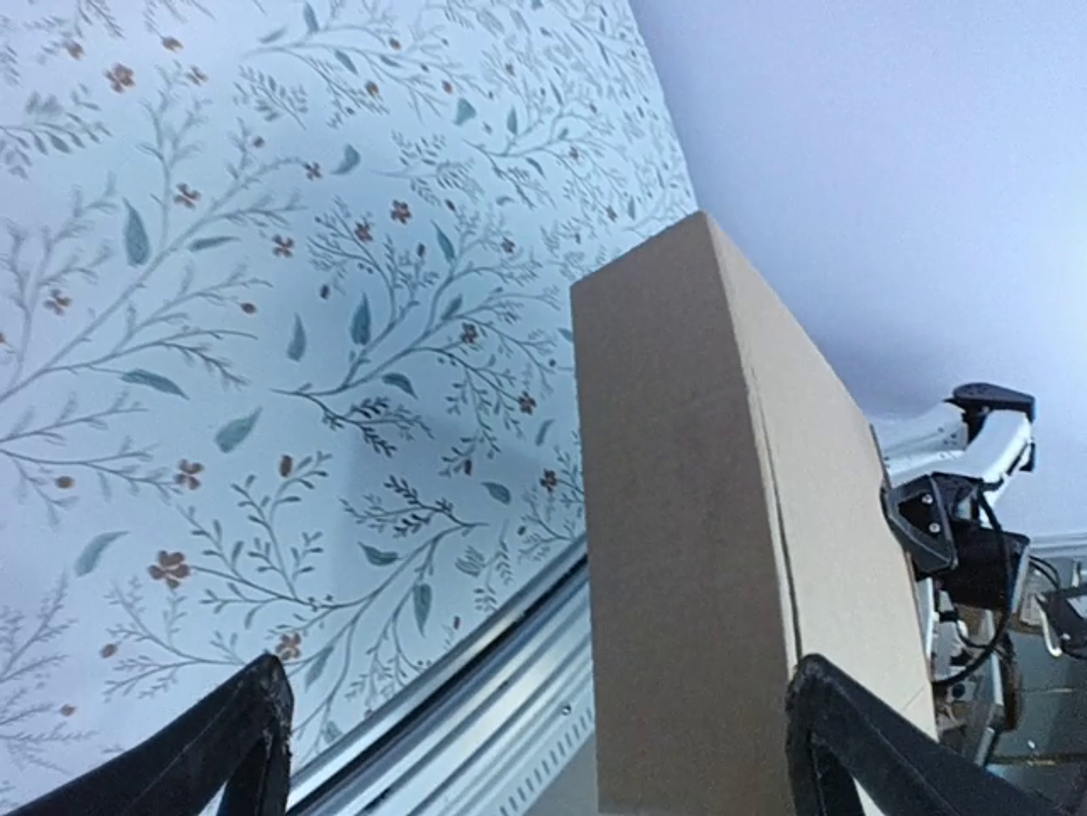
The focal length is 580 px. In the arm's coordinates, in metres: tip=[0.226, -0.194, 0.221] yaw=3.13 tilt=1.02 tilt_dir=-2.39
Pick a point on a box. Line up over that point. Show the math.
Box: pixel (714, 544)
Where the gripper would land: (185, 568)
Error right in the image ≈ 0.066 m
Error up in the image ≈ 0.025 m
Image right, in the arm's axes = (cos(yaw), sin(yaw)) = (cos(3.13), sin(3.13)) = (-1.000, 0.012)
Image up, in the arm's axes = (-sin(yaw), cos(yaw)) = (-0.012, -1.000)
Move = error right × image right + error up × image up = 0.066 × (-1.000, 0.012) + 0.025 × (-0.012, -1.000) = (-0.066, -0.024) m
Goal = tip + move = (0.226, -0.194) + (-0.066, -0.024) = (0.160, -0.218) m
Length of the move = √((-0.066)² + (-0.024)²) = 0.070 m
Already lined up (within 0.02 m)? 0.070 ≥ 0.02, so no
